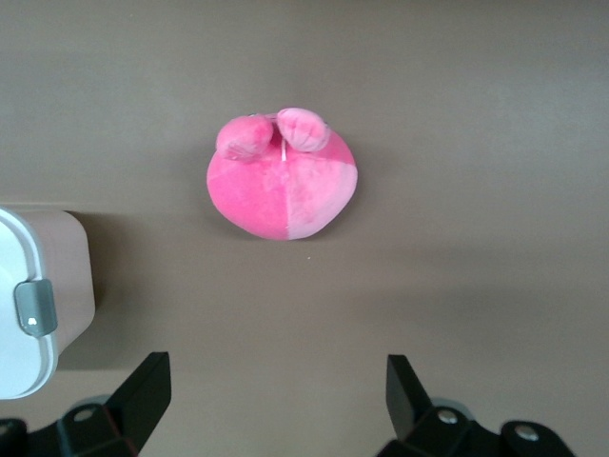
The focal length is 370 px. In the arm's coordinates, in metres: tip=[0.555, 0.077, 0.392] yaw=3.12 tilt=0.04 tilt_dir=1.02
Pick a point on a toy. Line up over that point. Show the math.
Toy: pixel (282, 171)
Going straight down, the gripper lands at: (300, 240)
Gap right in the picture ≈ -0.018 m
Gap up in the picture ≈ 0.087 m
Picture right, in the arm's axes = (cos(yaw), sin(yaw)) = (cos(3.12), sin(3.12)) = (-1.000, 0.022)
Picture up, in the arm's axes = (-sin(yaw), cos(yaw)) = (-0.022, -1.000)
Move = gap right × picture right + gap up × picture up = -0.018 × (-1.000, 0.022) + 0.087 × (-0.022, -1.000) = (0.016, -0.087) m
Goal = tip + move = (0.555, 0.077) + (0.016, -0.087) = (0.571, -0.010) m
Length of the move = √(0.016² + (-0.087)²) = 0.088 m
Lined up already (within 0.02 m)? 0.088 ≥ 0.02, so no
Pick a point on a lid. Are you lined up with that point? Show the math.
Lid: pixel (29, 319)
Going straight down, the gripper lands at: (300, 240)
Gap right in the picture ≈ -0.308 m
Gap up in the picture ≈ -0.075 m
Picture right, in the arm's axes = (cos(yaw), sin(yaw)) = (cos(3.12), sin(3.12)) = (-1.000, 0.022)
Picture up, in the arm's axes = (-sin(yaw), cos(yaw)) = (-0.022, -1.000)
Move = gap right × picture right + gap up × picture up = -0.308 × (-1.000, 0.022) + (-0.075) × (-0.022, -1.000) = (0.310, 0.068) m
Goal = tip + move = (0.555, 0.077) + (0.310, 0.068) = (0.865, 0.145) m
Length of the move = √(0.310² + 0.068²) = 0.317 m
Lined up (within 0.02 m)? 0.317 ≥ 0.02, so no
